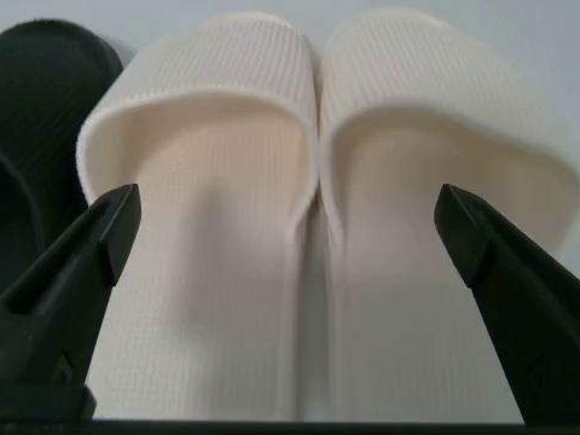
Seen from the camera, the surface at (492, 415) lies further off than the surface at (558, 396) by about 7cm.
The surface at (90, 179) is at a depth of 14cm.
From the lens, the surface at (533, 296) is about 8cm away.
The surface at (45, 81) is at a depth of 16cm.
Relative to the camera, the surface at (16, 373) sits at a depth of 6cm.
